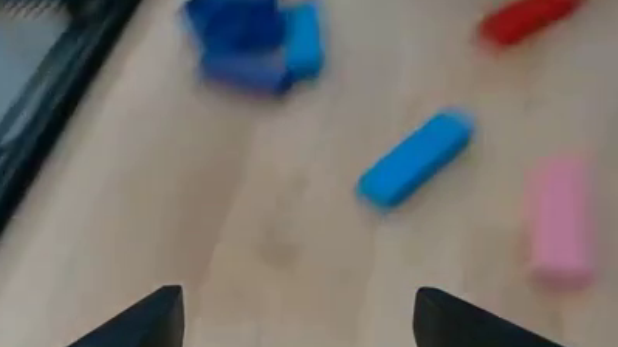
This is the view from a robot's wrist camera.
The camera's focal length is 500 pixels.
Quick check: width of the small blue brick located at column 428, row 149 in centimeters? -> 2.7 cm
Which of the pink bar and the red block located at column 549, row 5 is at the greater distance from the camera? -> the red block
